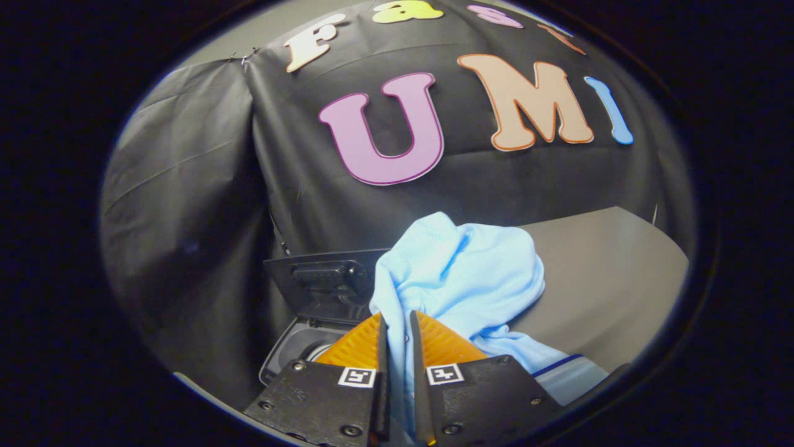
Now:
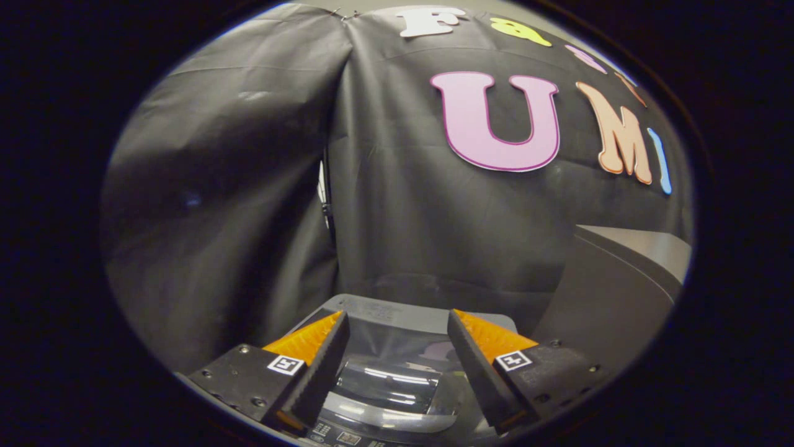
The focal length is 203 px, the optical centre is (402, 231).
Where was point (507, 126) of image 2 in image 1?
[390, 140]
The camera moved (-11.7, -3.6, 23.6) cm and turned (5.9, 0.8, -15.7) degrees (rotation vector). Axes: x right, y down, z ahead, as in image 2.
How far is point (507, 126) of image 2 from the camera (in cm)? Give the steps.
Match in image 1: (390, 140)
Lens distortion: too large to triangulate
Depth by eye ≈ 19.9 cm
